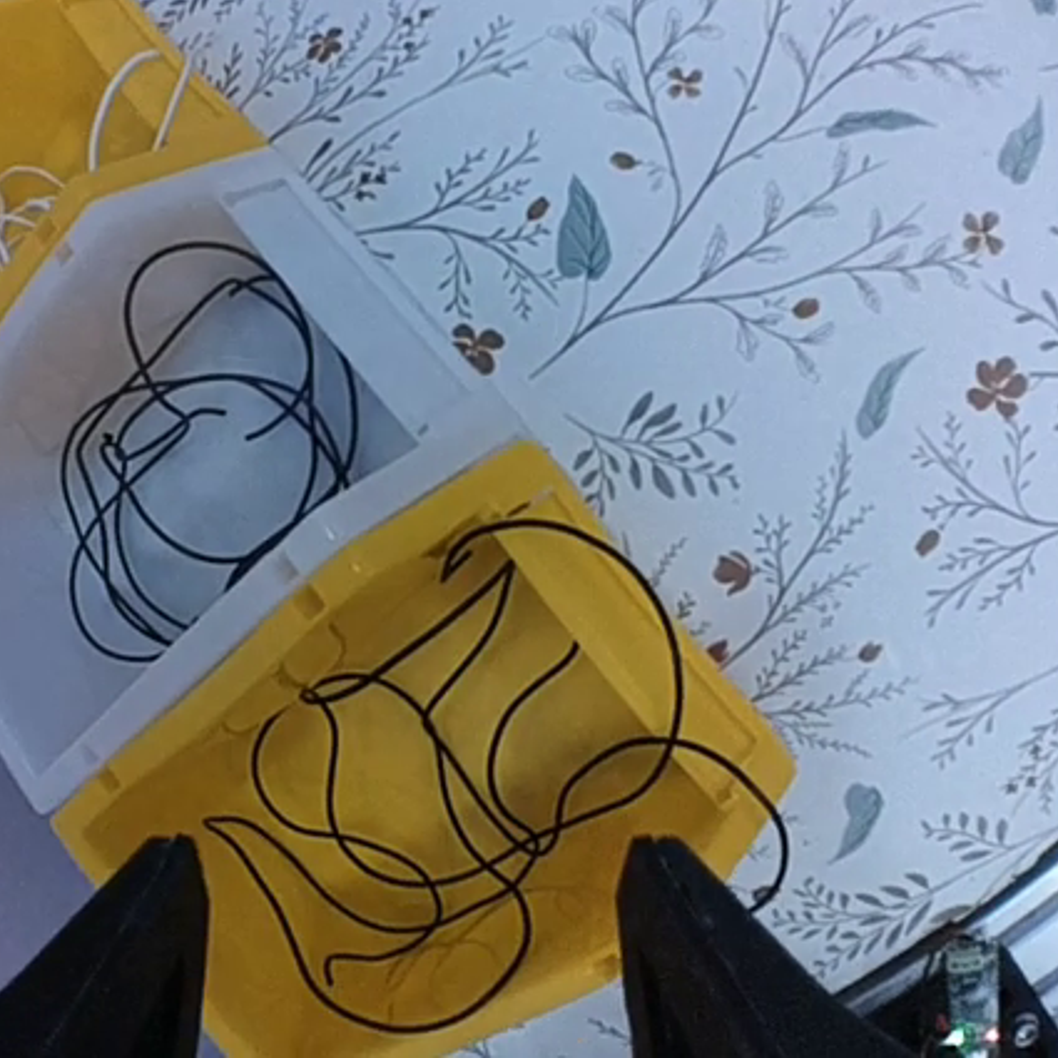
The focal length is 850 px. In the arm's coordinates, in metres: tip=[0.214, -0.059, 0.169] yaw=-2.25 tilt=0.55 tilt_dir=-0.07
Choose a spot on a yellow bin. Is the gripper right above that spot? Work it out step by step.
Yellow bin: pixel (382, 777)
Where the gripper would land: (574, 653)
Offset right in the picture: about -0.069 m
Offset up in the picture: about -0.057 m
Picture right, in the arm's axes = (cos(yaw), sin(yaw)) = (cos(-2.25), sin(-2.25)) = (-0.628, -0.778)
Picture up, in the arm's axes = (-sin(yaw), cos(yaw)) = (0.778, -0.628)
Move = offset right * picture right + offset up * picture up = -0.069 * (-0.628, -0.778) + (-0.057) * (0.778, -0.628) = (-0.001, 0.089) m
New position = tip + move = (0.214, -0.059) + (-0.001, 0.089) = (0.213, 0.030) m
Length of the move = sqrt((-0.001)^2 + 0.089^2) = 0.089 m
Lined up (within 0.02 m)? 0.089 >= 0.02, so no
